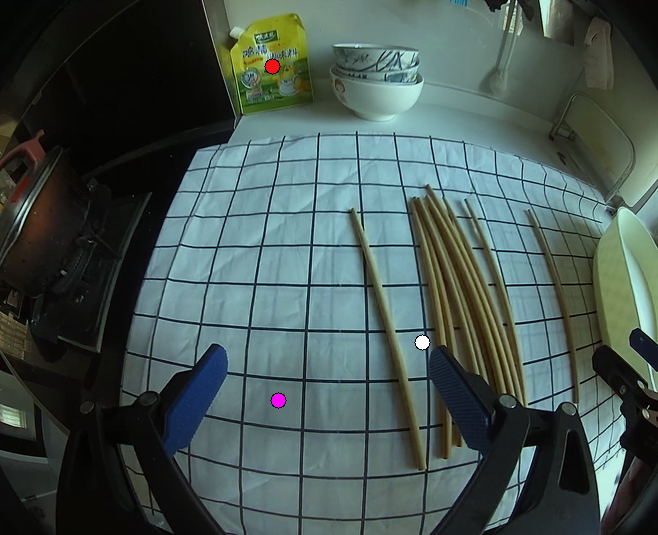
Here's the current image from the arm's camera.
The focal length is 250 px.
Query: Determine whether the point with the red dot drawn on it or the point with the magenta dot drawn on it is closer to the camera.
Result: point with the magenta dot drawn on it
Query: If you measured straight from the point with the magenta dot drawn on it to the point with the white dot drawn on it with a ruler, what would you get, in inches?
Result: 5
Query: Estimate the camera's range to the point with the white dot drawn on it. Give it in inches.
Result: 7
